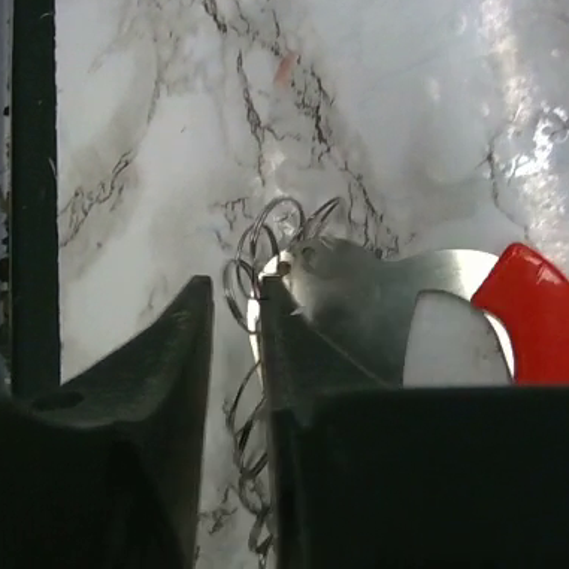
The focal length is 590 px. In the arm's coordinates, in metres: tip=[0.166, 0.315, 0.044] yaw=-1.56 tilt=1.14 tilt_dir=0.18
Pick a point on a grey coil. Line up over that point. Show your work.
Grey coil: pixel (241, 274)
Spot straight below the gripper: (274, 302)
Offset right in the image ≈ -0.011 m
Offset up in the image ≈ 0.009 m
Image right, in the arm's axes = (cos(yaw), sin(yaw)) = (cos(-1.56), sin(-1.56)) = (0.011, -1.000)
Image up, in the arm's axes = (-sin(yaw), cos(yaw)) = (1.000, 0.011)
Move = offset right · image right + offset up · image up = -0.011 · (0.011, -1.000) + 0.009 · (1.000, 0.011) = (0.009, 0.011) m
Goal = tip + move = (0.166, 0.315) + (0.009, 0.011) = (0.175, 0.326) m
Distance to move = √(0.009² + 0.011²) = 0.014 m
Lined up to begin with (within 0.02 m)? 0.014 < 0.02, so yes
